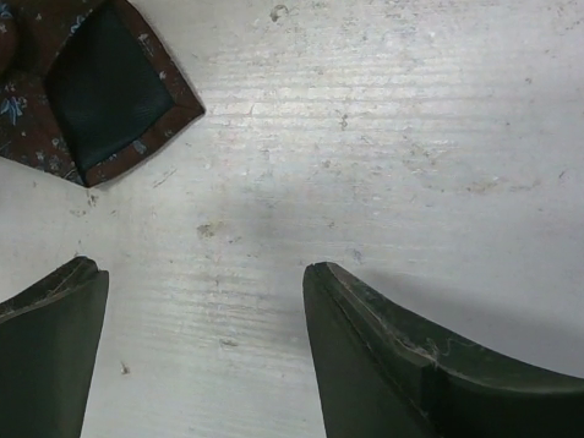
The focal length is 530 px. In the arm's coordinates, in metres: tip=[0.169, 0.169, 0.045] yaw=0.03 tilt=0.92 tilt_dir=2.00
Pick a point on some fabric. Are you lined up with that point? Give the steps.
Fabric: at (34, 75)
Spot straight below the gripper: (261, 247)
Gap right in the picture ≈ -0.094 m
Gap up in the picture ≈ 0.066 m
Picture right, in the arm's axes = (cos(yaw), sin(yaw)) = (cos(0.03), sin(0.03)) = (1.000, 0.030)
Picture up, in the arm's axes = (-sin(yaw), cos(yaw)) = (-0.030, 1.000)
Move = gap right × picture right + gap up × picture up = -0.094 × (1.000, 0.030) + 0.066 × (-0.030, 1.000) = (-0.096, 0.063) m
Goal = tip + move = (0.169, 0.169) + (-0.096, 0.063) = (0.073, 0.232) m
Distance to move = √((-0.096)² + 0.063²) = 0.115 m
Lined up (within 0.02 m)? 0.115 ≥ 0.02, so no
